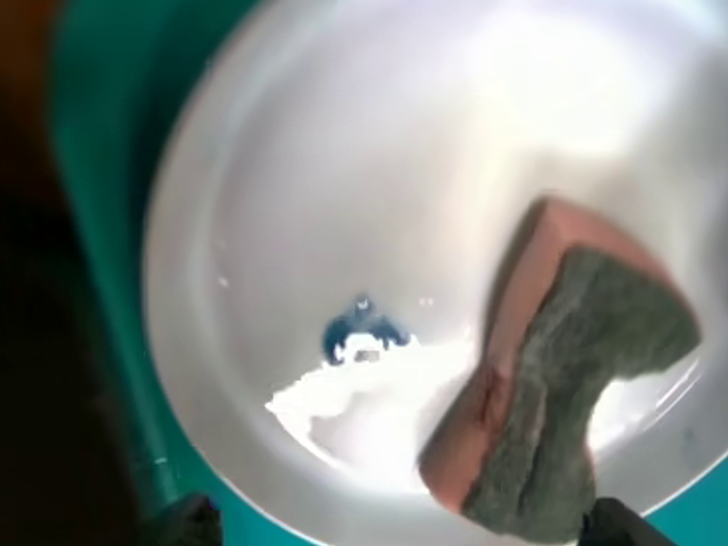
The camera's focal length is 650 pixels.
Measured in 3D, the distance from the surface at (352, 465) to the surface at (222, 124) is 11 cm.
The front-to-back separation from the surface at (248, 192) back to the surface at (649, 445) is 5 cm.
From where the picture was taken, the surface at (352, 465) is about 20 cm away.
